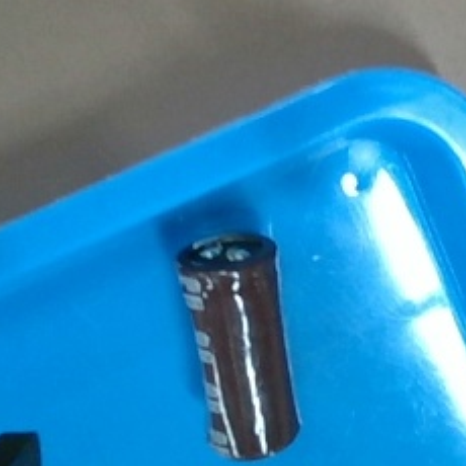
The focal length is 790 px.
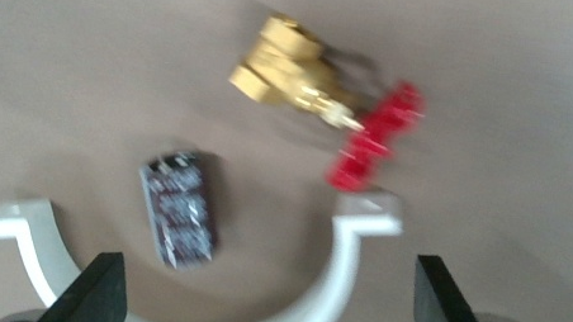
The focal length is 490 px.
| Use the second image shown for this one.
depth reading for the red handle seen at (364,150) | 7.2 in. |
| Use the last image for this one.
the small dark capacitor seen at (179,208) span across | 1.1 in. |
